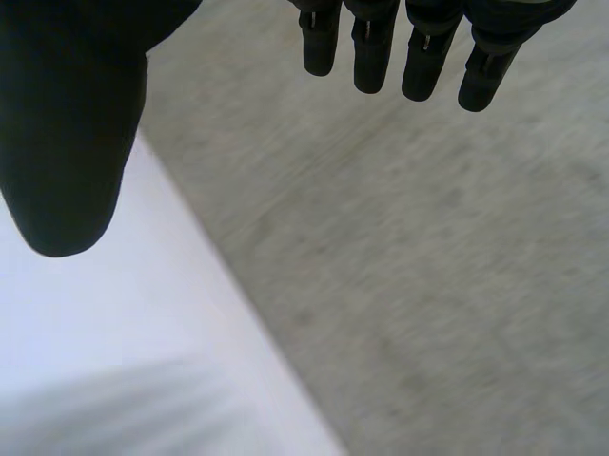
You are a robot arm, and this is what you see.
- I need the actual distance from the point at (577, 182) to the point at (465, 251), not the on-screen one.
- That's roughly 193 millimetres.
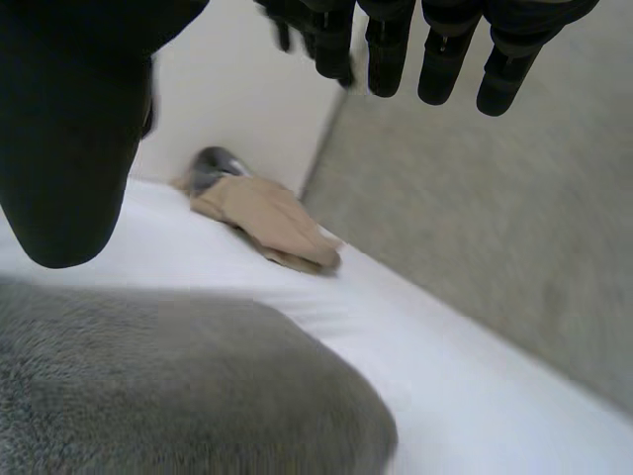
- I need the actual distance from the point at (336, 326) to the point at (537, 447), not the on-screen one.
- That's roughly 223 millimetres.
